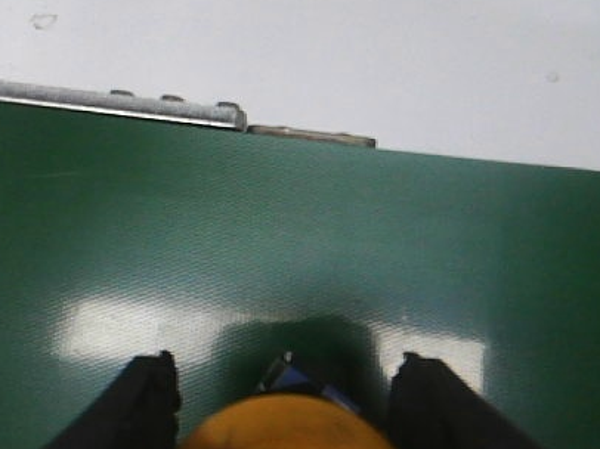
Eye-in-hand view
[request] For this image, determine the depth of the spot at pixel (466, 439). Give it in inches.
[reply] approximately 3.7 in
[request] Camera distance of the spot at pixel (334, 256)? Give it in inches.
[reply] approximately 6.9 in
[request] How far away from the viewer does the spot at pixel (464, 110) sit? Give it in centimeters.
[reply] approximately 25.4 cm
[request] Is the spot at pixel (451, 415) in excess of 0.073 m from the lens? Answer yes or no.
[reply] yes
